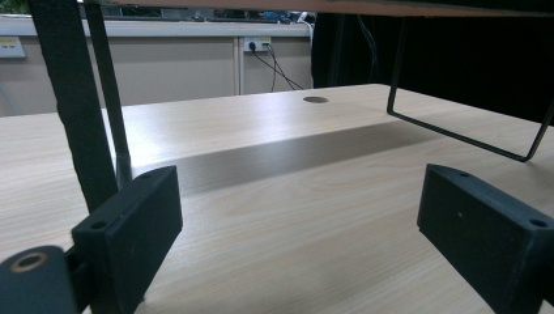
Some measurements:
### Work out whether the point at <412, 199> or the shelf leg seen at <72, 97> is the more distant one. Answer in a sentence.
Between the point at <412, 199> and the shelf leg seen at <72, 97>, the one lying at greater depth is the point at <412, 199>.

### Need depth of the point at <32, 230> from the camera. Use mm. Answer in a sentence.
The point at <32, 230> sits 192 millimetres from the camera.

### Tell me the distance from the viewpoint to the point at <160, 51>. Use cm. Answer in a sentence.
The camera is separated from the point at <160, 51> by 135.1 centimetres.

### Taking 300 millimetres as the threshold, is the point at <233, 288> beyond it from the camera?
No.

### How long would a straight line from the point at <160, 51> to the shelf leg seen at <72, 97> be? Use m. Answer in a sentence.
Going straight from the point at <160, 51> to the shelf leg seen at <72, 97> covers 1.411 metres.

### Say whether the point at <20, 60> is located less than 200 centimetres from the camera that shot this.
Yes.

